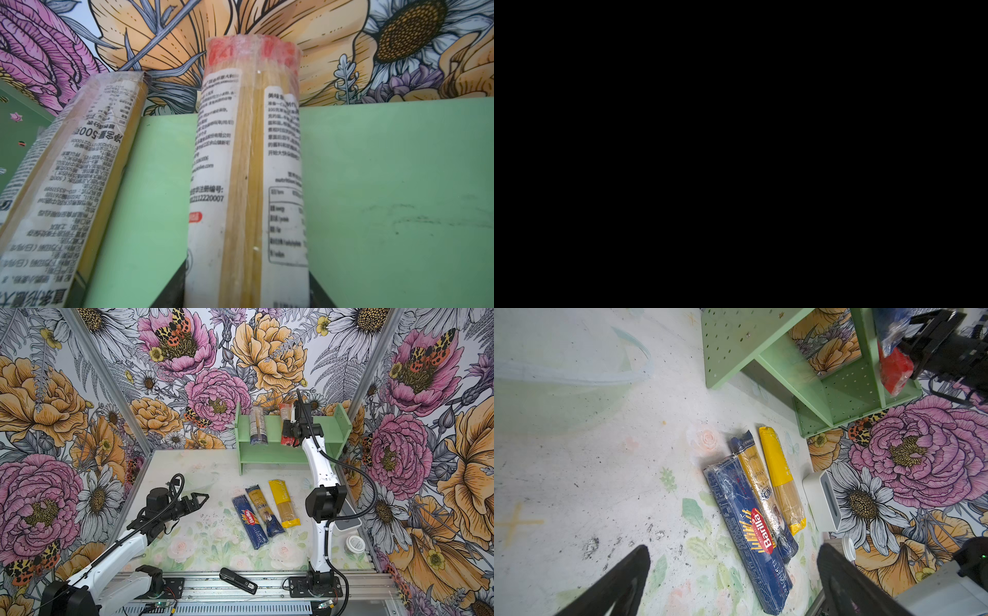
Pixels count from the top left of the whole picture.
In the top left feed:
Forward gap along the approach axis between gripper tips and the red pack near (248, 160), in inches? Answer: 0.3
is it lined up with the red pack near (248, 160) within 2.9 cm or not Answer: Nope.
